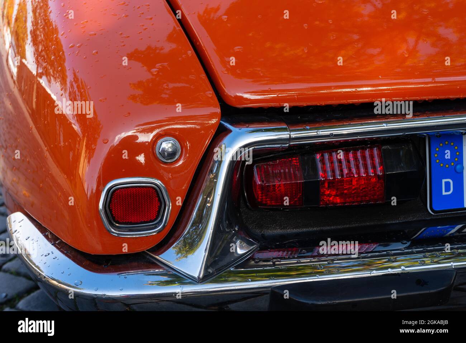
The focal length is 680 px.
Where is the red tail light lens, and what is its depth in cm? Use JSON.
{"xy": [318, 178], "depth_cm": 95.5}
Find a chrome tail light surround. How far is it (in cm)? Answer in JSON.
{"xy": [134, 228], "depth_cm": 90.4}
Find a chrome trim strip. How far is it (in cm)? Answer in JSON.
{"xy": [215, 205], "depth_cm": 91.1}
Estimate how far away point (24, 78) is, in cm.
96.5
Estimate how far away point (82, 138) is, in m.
0.880
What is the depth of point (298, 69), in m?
0.924
